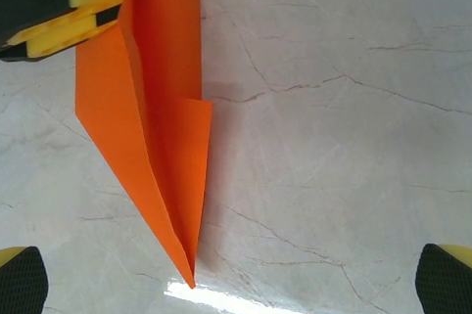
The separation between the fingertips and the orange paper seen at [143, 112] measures 12.8 cm.
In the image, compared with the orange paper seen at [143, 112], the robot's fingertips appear lower.
